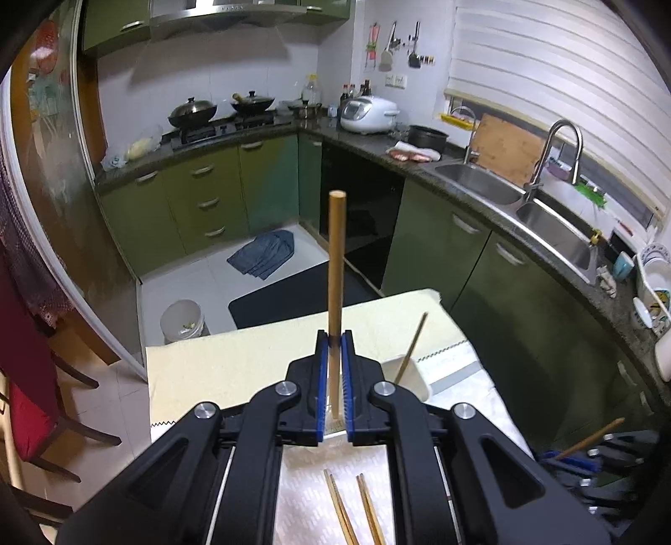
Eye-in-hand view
distant one of the point at [332, 53], the point at [416, 273]: the point at [332, 53]
far object the point at [427, 339] vs the point at [234, 232]: the point at [234, 232]
closer to camera (the point at [406, 224] vs the point at [337, 156]): the point at [406, 224]
lens-to-point at [310, 142] distance: 1.39 m
straight-line distance the point at [234, 232] to the point at [337, 156]: 0.90 m
